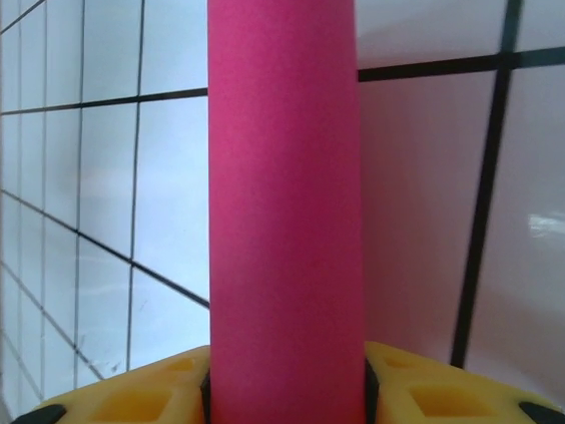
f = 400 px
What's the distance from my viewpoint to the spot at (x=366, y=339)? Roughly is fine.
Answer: It's 13 centimetres away.
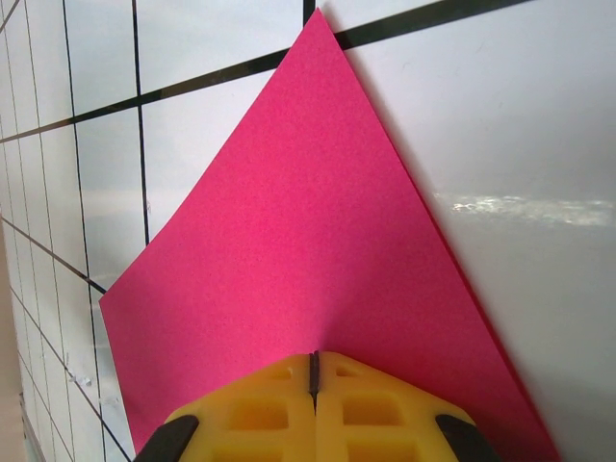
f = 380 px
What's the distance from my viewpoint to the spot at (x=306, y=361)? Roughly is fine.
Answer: It's 8 centimetres away.
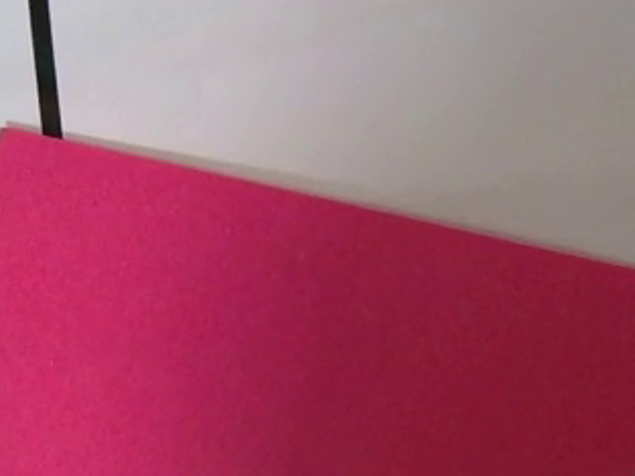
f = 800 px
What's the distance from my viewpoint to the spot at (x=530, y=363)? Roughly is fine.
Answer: It's 8 centimetres away.
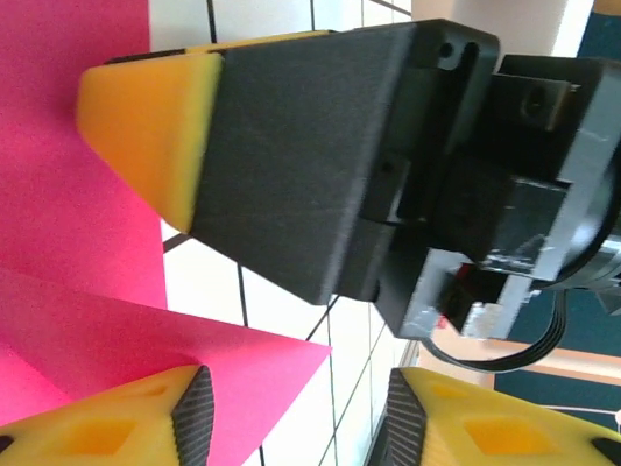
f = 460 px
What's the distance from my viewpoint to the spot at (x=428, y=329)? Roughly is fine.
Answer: It's 11 centimetres away.
